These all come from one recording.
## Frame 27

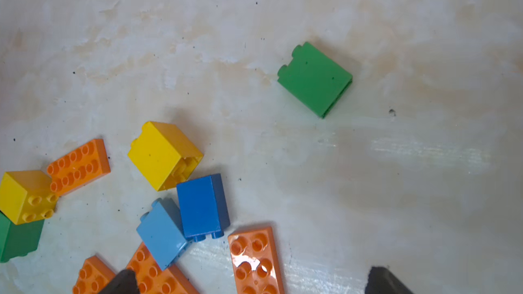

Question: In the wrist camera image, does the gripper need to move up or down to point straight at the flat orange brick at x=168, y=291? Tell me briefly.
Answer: In the picture, down.

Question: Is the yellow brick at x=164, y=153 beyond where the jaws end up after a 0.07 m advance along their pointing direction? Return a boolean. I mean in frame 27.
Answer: true

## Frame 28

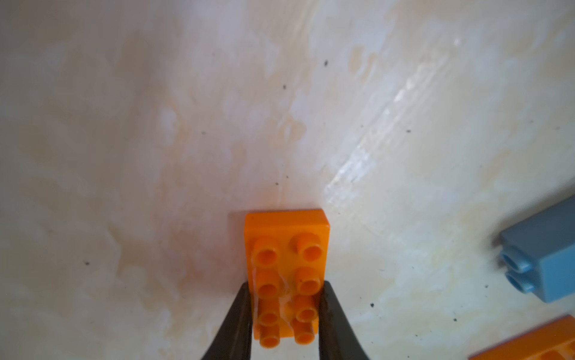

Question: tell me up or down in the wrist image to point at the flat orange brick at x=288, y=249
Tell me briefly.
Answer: Up from the camera's view.

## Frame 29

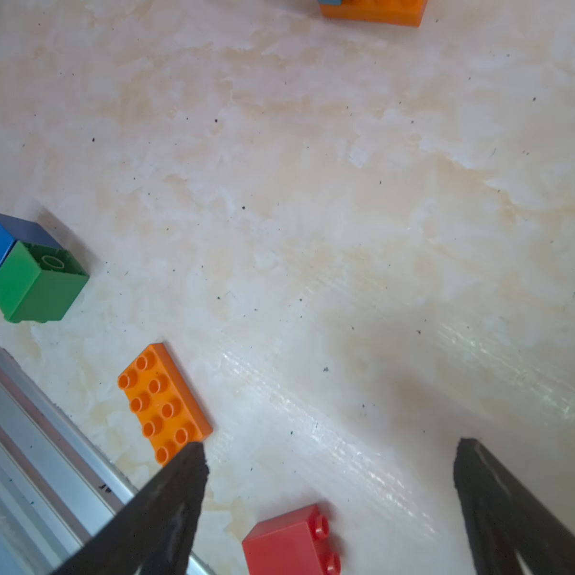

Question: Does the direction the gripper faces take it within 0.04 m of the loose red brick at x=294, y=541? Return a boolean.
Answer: false

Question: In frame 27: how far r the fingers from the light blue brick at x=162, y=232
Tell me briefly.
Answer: 0.14 m, roughly.

